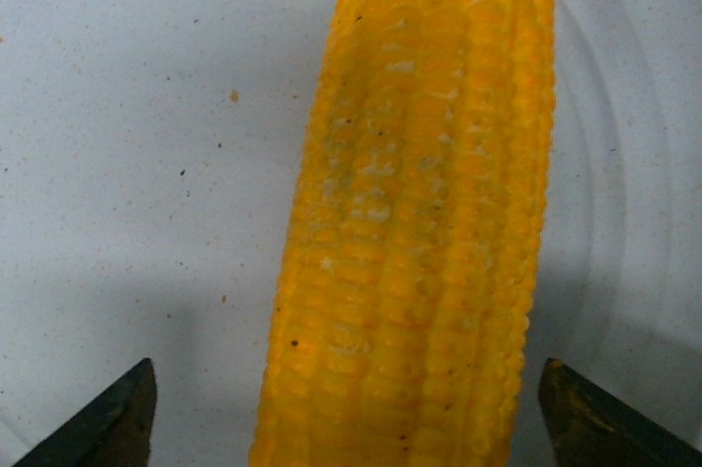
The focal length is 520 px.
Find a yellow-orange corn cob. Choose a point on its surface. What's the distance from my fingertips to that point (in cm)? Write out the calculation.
Where the fingertips would meet: at (336, 372), depth ≈ 10.0 cm
Yellow-orange corn cob: at (392, 382), depth ≈ 8.1 cm
Forward = object depth − fingertip depth = 8.1 − 10.0 = -1.9 cm
Right of the fingertips ≈ 0.7 cm
Down from the fingertips ≈ -0.3 cm
Total distance = √(forward² + right² + down²) = √((-1.9)² + 0.7² + (-0.3)²) = 2.0 cm
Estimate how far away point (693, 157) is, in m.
0.112
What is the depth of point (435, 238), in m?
0.081
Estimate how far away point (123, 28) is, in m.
0.127
